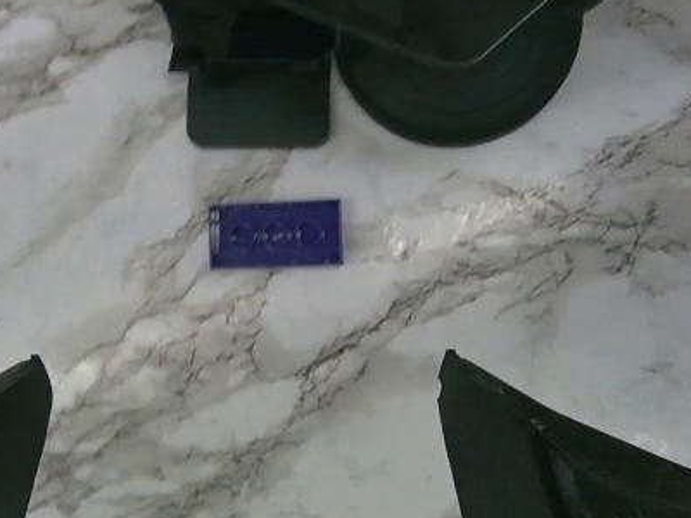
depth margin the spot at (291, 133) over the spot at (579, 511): 9.8 in
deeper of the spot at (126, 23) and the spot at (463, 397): the spot at (126, 23)
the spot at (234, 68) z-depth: 13.1 in
